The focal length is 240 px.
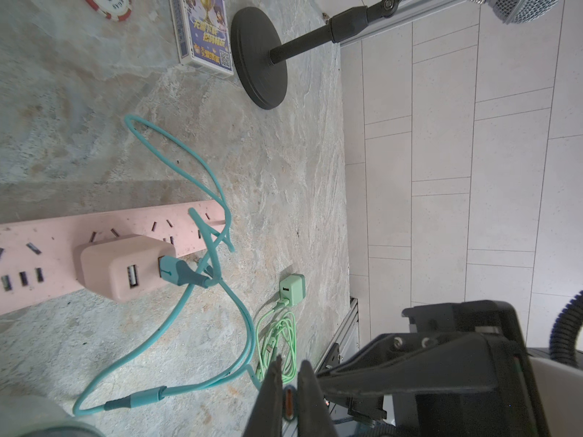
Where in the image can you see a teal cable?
[228, 213]

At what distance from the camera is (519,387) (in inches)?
4.15

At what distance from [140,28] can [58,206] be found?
0.15m

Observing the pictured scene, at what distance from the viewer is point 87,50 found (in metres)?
0.18

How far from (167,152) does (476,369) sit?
0.864 ft

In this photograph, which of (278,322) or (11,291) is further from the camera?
(278,322)

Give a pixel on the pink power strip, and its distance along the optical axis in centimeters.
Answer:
(45, 257), 13.5 centimeters

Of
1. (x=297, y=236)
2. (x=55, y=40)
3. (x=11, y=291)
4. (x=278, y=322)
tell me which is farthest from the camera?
(x=297, y=236)

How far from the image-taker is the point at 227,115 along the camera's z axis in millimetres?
297

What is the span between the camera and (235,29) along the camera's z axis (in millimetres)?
302

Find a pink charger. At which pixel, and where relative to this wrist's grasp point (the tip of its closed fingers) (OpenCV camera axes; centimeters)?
(120,265), offset (-9.1, -3.1, 3.6)

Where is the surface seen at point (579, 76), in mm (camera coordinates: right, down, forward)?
(553, -256, 490)

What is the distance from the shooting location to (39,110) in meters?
0.15

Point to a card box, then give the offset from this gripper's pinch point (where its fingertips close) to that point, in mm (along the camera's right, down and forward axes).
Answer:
(205,34), offset (-85, -225, 156)

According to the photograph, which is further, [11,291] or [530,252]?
[530,252]

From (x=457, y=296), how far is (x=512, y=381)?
2.229 feet

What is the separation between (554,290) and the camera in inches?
22.50

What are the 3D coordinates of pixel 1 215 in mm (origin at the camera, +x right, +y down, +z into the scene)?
(-168, -2, 139)

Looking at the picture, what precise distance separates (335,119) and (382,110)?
0.14 metres

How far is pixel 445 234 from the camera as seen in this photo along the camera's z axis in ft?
2.13

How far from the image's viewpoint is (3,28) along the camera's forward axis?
143 millimetres
